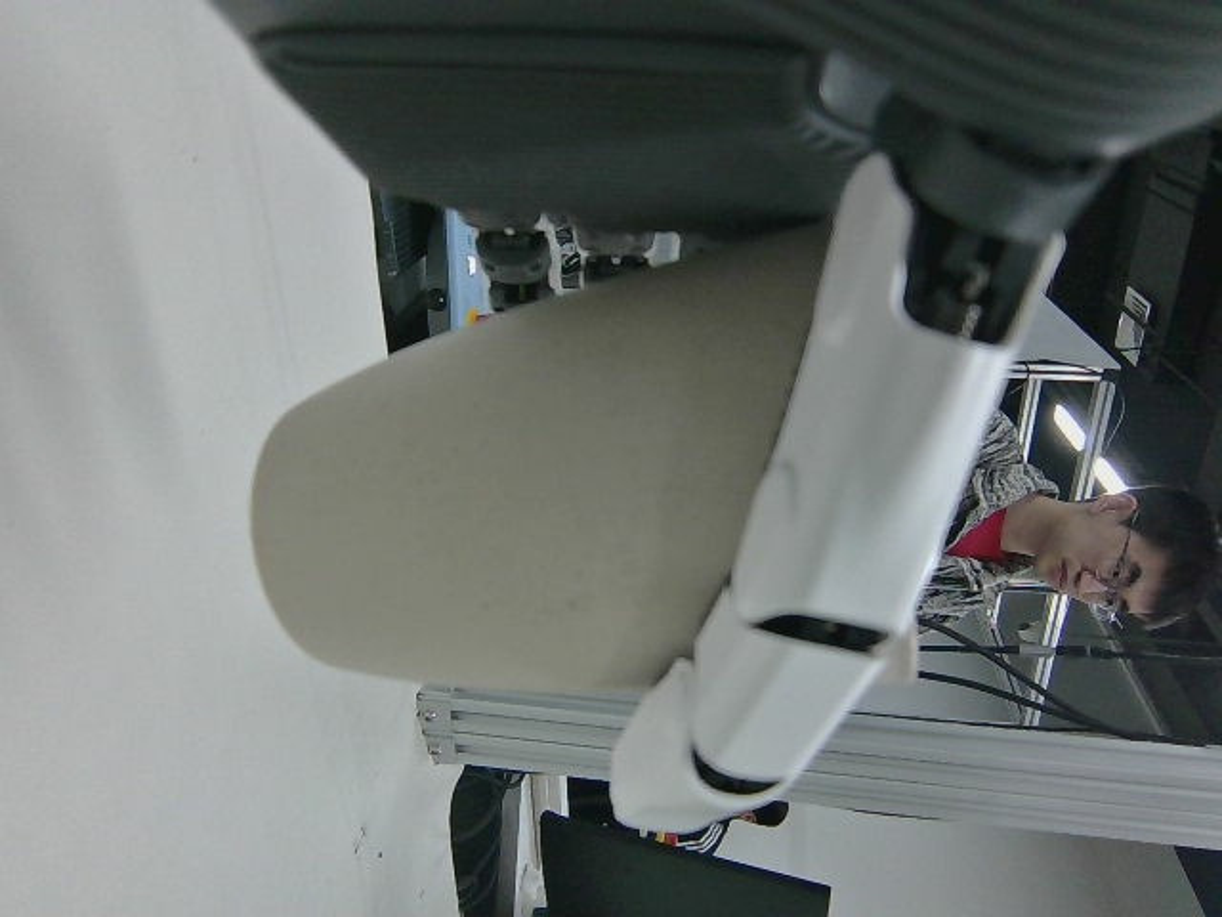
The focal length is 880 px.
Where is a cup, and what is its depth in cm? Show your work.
Location: (535, 516)
Endpoints: (517, 310), (629, 687)
Size in pixels = sqrt((629 - 517)**2 + (687 - 310)**2) = 393 px
Physical size ~ 5.8 cm
Depth = focal length * physical size / size in pixels = 880 * 5.8 / 393 = 13.0 cm
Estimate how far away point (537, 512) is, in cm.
11.9
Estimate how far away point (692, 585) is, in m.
0.112
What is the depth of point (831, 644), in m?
0.095
